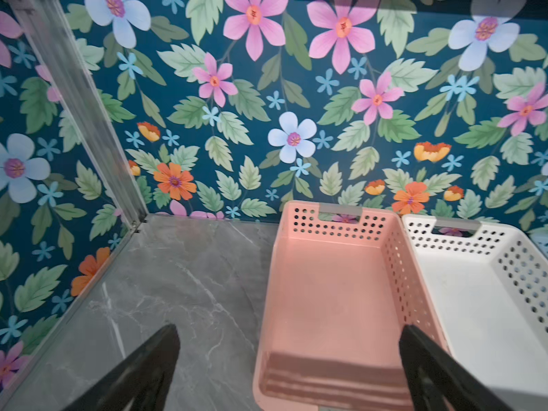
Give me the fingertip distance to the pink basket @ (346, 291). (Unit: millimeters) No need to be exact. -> 321
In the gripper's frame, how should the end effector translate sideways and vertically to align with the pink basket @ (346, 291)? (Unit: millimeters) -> right 91, then down 210
